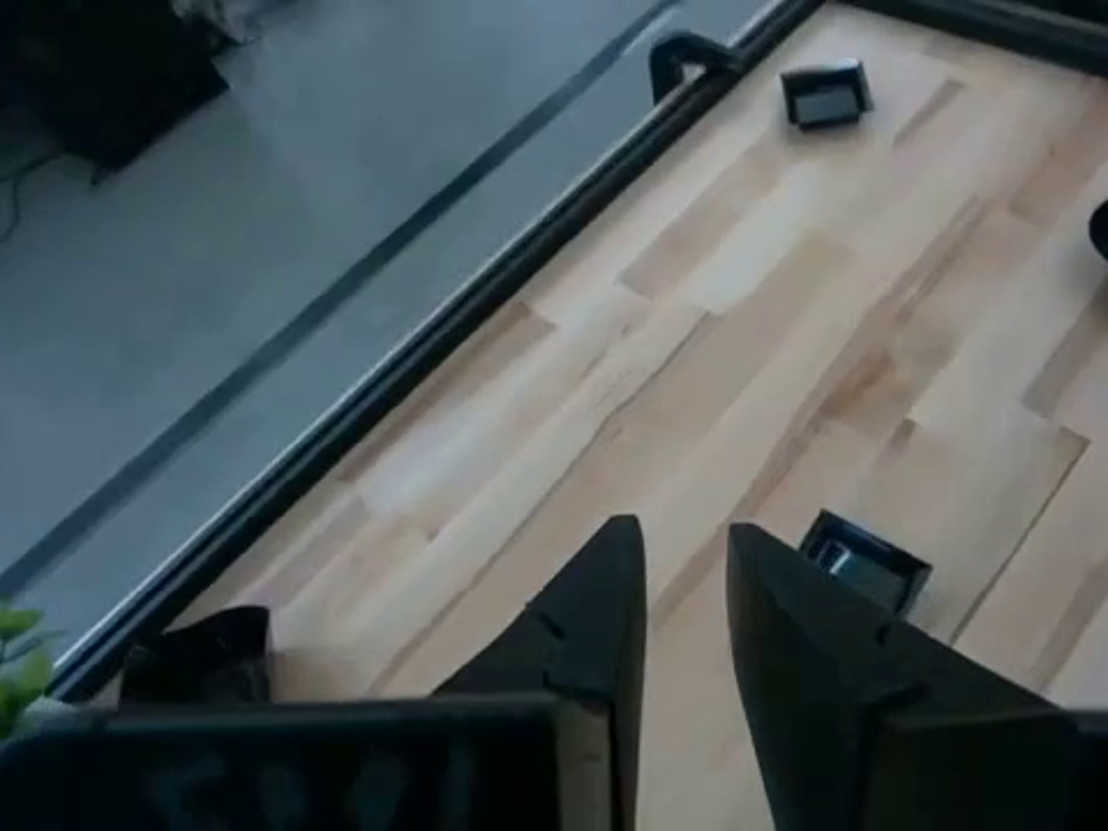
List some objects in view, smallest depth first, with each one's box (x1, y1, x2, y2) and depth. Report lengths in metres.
1. black plastic container: [120, 607, 272, 706], 0.419 m
2. small black square tray: [780, 60, 873, 132], 0.567 m

